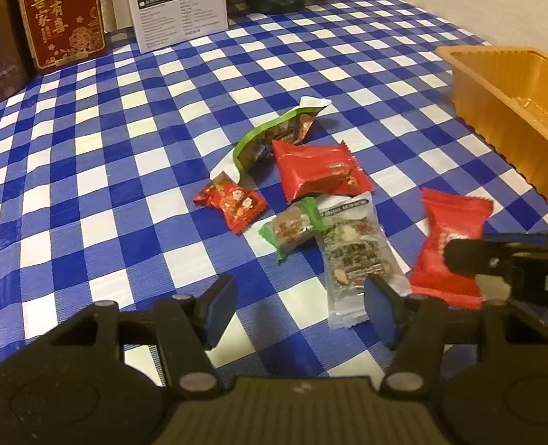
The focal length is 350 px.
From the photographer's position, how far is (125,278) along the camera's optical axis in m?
0.209

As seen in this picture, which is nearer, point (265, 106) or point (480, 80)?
point (480, 80)

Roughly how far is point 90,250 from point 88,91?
0.239 meters

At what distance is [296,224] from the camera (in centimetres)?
21.2

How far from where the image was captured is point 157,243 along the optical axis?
0.229 m

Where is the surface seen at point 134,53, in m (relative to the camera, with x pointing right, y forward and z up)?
(-0.197, 0.418, 0.226)

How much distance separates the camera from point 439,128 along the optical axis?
30.6 centimetres

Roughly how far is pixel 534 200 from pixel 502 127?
71mm

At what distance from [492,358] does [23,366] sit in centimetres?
10.1

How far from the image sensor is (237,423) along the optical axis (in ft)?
0.173

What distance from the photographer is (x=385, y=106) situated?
1.076 ft

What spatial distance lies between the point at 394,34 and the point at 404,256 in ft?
1.310

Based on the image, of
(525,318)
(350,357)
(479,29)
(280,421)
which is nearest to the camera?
(280,421)

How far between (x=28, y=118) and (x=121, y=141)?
15.6cm

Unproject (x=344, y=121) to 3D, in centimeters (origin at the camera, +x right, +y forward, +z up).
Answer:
(6.5, 31.1, 9.3)

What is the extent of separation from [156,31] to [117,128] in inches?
7.49

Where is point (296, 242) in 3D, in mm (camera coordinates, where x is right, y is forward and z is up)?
(14, 216, -12)

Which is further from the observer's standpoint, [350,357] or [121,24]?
[121,24]

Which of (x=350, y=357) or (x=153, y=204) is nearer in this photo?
(x=350, y=357)

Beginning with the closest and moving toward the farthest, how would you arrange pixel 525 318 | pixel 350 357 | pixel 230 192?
pixel 525 318 → pixel 350 357 → pixel 230 192

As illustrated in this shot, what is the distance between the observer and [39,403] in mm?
49

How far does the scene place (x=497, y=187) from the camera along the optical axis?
0.837ft

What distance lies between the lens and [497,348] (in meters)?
0.063
